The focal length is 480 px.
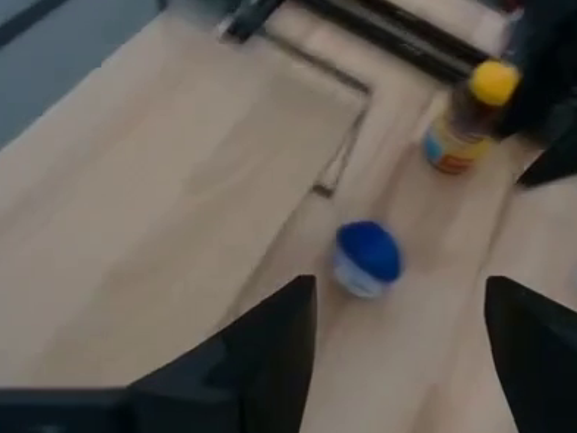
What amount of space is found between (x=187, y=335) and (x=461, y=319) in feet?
0.991

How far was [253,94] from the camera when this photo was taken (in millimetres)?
406

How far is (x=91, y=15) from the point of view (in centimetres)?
170.8

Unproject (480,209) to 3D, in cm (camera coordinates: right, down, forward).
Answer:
(23.2, -0.9, 54.6)

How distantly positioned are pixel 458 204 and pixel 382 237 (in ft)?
0.580

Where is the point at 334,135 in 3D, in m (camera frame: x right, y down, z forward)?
(0.039, -0.067, 0.395)

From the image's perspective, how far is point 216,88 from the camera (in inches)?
15.96

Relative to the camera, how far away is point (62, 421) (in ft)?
0.120

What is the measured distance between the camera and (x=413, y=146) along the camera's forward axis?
0.578 metres

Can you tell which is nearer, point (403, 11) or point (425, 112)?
point (425, 112)

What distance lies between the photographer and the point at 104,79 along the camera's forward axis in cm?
39.8

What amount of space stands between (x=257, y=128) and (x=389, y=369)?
26.2 cm

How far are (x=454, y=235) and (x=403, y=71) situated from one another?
0.805ft

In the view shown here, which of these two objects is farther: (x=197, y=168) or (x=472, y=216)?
(x=472, y=216)

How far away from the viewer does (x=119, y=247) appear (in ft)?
1.112

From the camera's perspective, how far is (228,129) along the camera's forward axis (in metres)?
0.388

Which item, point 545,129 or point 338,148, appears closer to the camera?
point 338,148

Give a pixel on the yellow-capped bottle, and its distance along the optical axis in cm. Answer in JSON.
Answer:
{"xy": [463, 115], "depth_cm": 48.6}
